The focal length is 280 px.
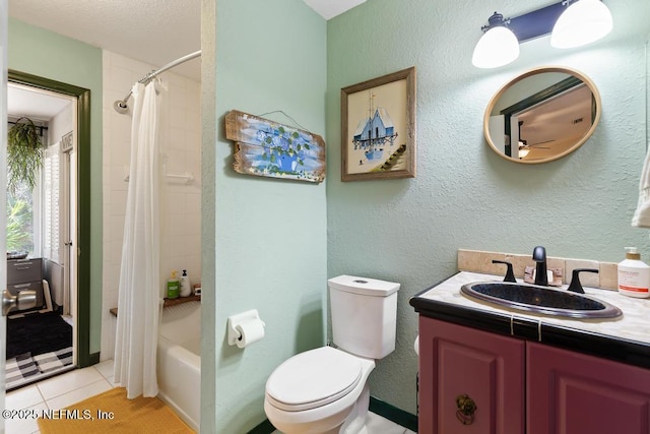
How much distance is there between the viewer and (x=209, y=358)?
1.36m

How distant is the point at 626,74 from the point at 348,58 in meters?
1.38

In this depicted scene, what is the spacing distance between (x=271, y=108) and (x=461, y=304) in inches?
53.6

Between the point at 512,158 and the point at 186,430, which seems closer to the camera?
the point at 512,158

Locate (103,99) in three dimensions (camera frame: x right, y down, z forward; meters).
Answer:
(-1.81, -0.96, 2.31)

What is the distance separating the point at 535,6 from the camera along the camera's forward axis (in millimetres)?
1289

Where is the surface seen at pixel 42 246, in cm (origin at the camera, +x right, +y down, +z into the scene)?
(-383, 40, 384)

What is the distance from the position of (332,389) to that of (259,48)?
1.73m

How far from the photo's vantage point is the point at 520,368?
828 mm

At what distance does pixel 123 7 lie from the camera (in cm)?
184

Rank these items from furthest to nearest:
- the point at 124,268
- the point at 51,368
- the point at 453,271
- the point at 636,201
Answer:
the point at 51,368, the point at 124,268, the point at 453,271, the point at 636,201

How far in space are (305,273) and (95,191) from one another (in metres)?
1.86

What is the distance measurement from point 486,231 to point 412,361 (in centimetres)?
84

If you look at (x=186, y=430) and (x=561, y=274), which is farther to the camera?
(x=186, y=430)

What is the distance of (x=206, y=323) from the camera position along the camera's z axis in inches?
54.1

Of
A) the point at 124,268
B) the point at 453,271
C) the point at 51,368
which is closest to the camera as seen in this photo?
the point at 453,271

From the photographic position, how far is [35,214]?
391 centimetres

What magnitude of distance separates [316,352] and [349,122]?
55.3 inches

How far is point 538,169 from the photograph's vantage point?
4.24ft

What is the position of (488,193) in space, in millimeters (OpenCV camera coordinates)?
(811, -116, 1411)

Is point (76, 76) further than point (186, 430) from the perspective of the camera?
Yes

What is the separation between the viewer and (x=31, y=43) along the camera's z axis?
2.00m

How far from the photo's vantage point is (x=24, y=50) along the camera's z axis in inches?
77.8
